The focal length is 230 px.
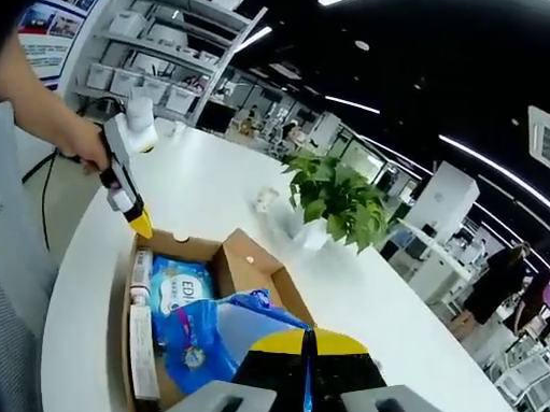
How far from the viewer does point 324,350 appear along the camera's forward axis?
0.079 m

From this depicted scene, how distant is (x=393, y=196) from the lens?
552.4 centimetres

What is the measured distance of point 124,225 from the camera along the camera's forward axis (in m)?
0.415

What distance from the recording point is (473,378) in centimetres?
38.4

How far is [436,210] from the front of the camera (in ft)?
14.817

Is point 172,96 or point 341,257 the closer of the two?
point 341,257

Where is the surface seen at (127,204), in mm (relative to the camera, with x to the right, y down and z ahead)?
(-209, -6, 272)

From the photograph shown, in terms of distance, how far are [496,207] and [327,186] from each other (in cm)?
649.2

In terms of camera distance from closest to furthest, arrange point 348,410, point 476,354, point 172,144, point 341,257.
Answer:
point 348,410 < point 341,257 < point 172,144 < point 476,354

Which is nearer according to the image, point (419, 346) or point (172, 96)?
point (419, 346)

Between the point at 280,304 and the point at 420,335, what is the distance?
0.529 metres

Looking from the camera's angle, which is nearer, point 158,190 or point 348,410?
point 348,410

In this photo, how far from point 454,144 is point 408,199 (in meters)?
2.301

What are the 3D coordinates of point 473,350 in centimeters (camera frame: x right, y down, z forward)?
(224.9, 167.8, 147.1)

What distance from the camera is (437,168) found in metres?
4.800

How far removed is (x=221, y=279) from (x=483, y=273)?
9.441 feet

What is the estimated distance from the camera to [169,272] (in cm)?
34.3

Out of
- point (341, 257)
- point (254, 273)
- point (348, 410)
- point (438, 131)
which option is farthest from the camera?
point (438, 131)

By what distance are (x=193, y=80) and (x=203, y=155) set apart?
4.495m

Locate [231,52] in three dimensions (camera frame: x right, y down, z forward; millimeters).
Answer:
(-455, -1434, 1750)

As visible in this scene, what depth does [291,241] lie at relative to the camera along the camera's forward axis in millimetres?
731

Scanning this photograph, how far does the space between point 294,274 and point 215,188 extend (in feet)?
1.402

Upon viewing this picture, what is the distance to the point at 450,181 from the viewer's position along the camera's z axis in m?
4.408
